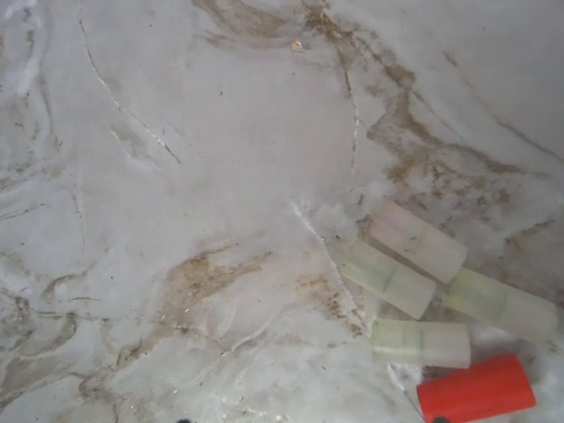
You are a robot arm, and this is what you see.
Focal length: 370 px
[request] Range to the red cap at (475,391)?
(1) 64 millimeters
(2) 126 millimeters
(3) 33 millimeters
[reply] 2
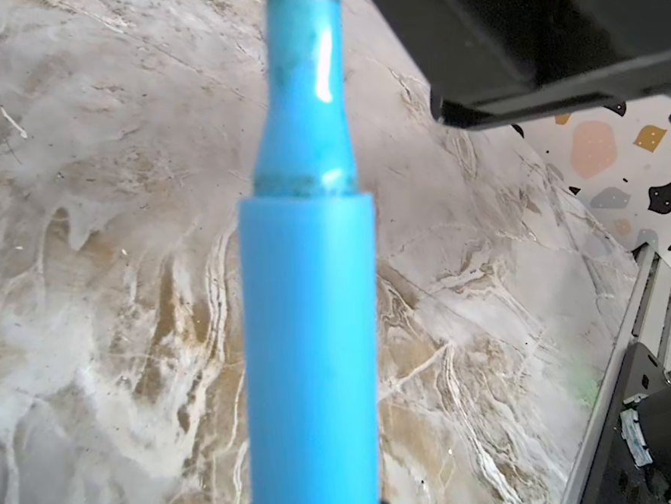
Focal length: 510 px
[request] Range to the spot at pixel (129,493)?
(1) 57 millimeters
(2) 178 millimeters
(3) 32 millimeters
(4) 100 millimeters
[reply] 2
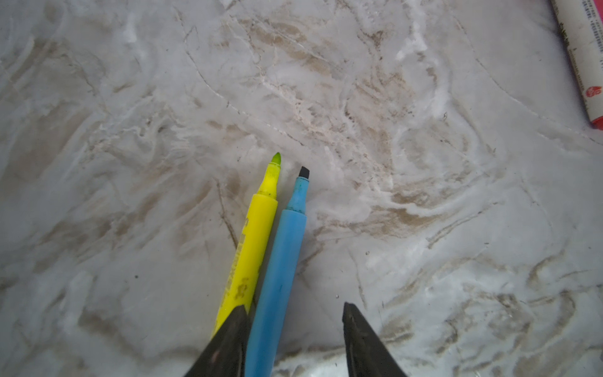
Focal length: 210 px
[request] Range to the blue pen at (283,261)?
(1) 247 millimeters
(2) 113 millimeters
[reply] 2
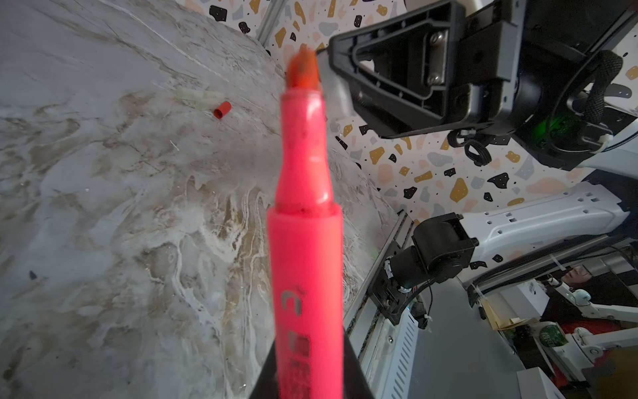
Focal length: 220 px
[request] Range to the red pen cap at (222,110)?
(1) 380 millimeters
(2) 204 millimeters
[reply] 1
